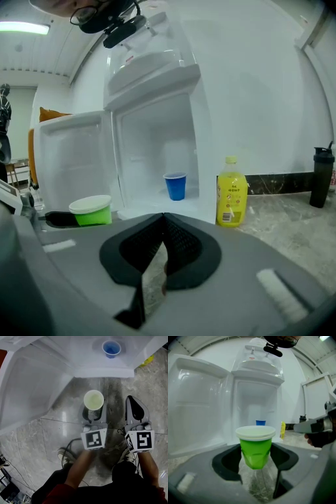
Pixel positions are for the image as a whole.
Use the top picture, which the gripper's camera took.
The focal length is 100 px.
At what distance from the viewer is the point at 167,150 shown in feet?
1.270

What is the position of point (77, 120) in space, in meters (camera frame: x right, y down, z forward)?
(-0.293, -0.153, 0.236)

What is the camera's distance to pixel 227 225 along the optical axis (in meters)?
0.221

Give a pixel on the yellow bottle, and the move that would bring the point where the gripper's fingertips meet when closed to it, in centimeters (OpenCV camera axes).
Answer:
(232, 192), offset (16.4, 0.7, 10.2)

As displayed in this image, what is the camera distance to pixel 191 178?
364mm

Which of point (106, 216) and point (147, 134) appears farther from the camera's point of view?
point (147, 134)

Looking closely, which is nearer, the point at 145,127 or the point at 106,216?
the point at 106,216

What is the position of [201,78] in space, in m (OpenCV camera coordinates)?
(0.074, -0.190, 0.165)

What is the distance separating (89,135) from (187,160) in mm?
358

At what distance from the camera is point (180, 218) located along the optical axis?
9.0 centimetres

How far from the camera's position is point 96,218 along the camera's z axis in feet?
0.376

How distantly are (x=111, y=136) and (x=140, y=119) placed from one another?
0.114m

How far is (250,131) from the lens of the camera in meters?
0.339

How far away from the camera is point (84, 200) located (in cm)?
13.8

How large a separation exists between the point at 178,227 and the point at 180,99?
25.8 cm

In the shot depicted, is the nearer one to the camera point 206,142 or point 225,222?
point 206,142

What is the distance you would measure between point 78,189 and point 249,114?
727 millimetres

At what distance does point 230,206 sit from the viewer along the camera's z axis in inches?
8.41
